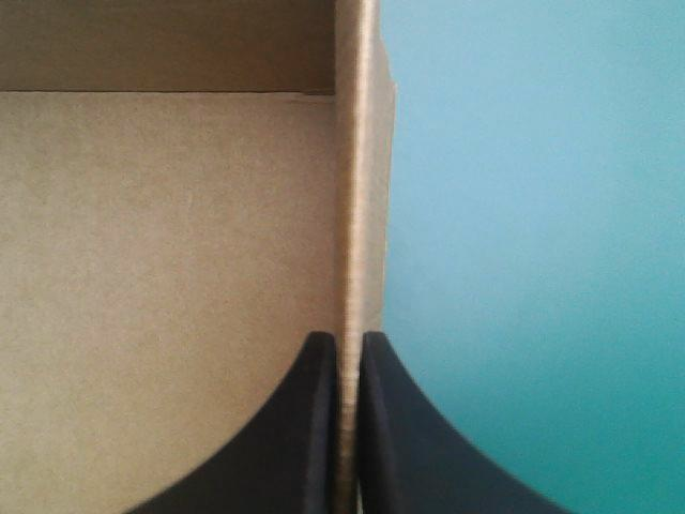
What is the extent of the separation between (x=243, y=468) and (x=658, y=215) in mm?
286

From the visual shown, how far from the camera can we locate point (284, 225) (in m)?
0.204

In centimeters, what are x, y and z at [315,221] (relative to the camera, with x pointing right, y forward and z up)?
(-1.0, 20.2, 0.4)

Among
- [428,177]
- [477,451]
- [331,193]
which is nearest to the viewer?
[477,451]

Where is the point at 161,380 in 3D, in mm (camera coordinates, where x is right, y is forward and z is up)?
(-71, 209, -58)

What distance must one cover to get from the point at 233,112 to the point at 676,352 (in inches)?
10.34

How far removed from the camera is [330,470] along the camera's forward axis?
95 millimetres

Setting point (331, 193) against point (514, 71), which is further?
point (514, 71)

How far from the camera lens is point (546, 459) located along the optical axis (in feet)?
0.932

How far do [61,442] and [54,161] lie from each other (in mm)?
117

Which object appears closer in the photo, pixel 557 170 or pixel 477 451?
pixel 477 451

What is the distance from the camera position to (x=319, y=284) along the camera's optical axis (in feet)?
0.663

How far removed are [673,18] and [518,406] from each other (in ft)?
0.729

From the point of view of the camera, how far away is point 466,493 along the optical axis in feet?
0.208

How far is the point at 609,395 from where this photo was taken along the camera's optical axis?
0.938 ft

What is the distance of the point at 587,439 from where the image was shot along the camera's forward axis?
286 millimetres

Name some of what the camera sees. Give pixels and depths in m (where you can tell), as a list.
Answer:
- wall (359,193)
- tray floor (161,268): 0.214 m

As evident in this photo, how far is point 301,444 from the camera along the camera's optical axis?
75 mm
